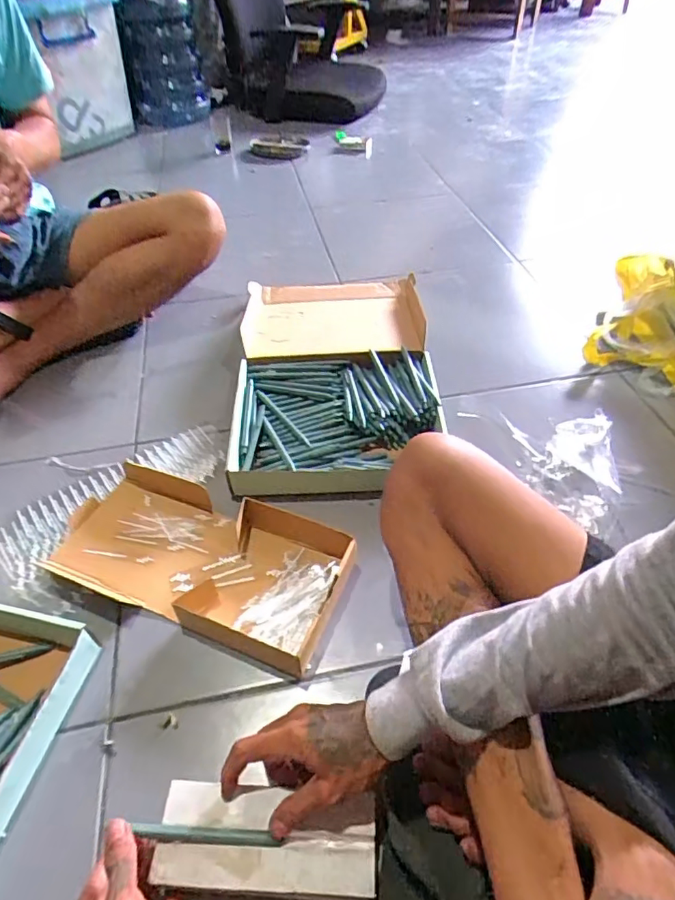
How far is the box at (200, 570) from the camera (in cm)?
66.0
